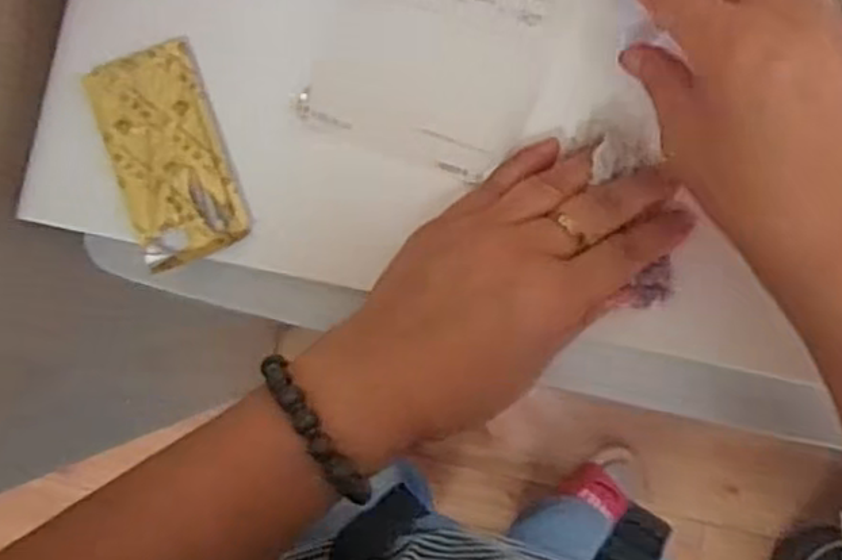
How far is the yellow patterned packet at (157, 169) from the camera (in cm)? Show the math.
Endpoints: (135, 51), (205, 259)
Actual size: about 10.1 cm
Size in the image = sqrt((205 - 135)^2 + (259 - 51)^2) = 219 px
Focal length: about 900 px
Depth = focal length * actual size / size in the image = 900 * 10.1 / 219 = 41.5 cm
